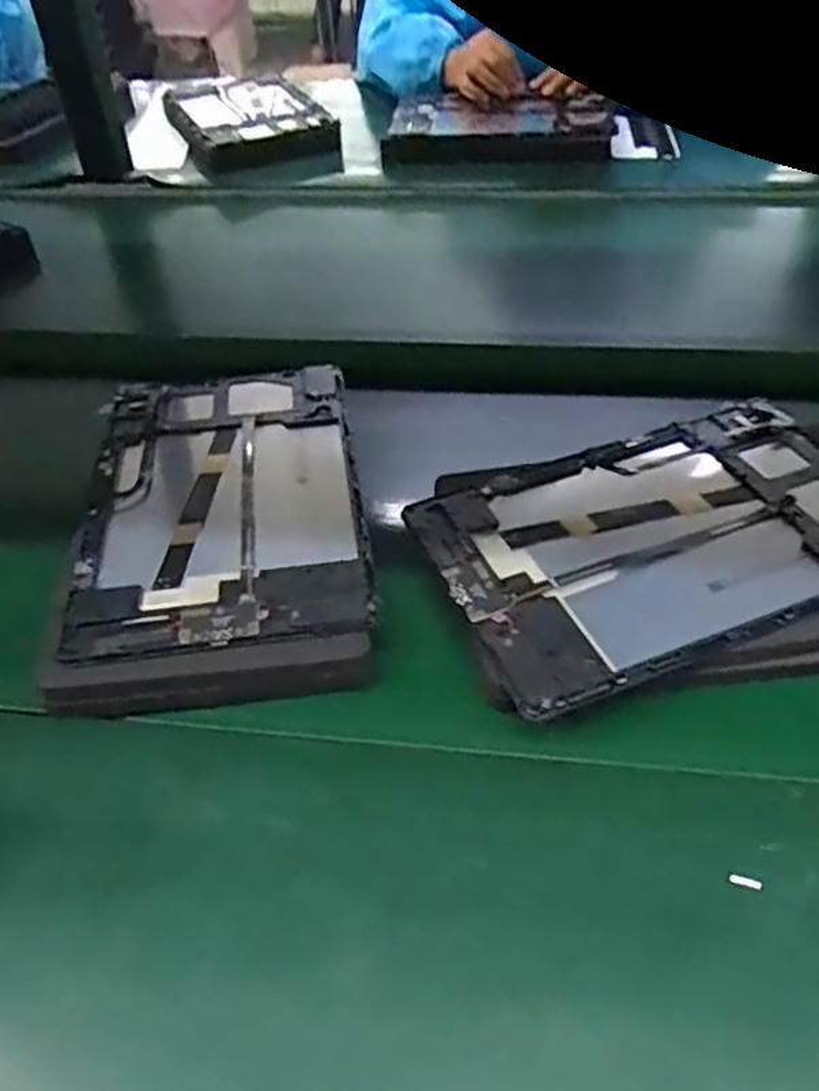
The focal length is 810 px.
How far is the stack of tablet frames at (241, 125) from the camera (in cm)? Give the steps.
Endpoints: (179, 134), (326, 110)
Physical size: about 17.3 cm
Size in pixels = sqrt((326 - 179)^2 + (134 - 110)^2) = 149 px
Depth = focal length * physical size / size in pixels = 810 * 17.3 / 149 = 94.0 cm
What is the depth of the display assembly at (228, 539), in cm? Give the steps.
Endpoints: (208, 382), (208, 707)
Physical size: about 18.6 cm
Size in pixels = 707 - 382 = 325 px
Depth = focal length * physical size / size in pixels = 810 * 18.6 / 325 = 46.4 cm
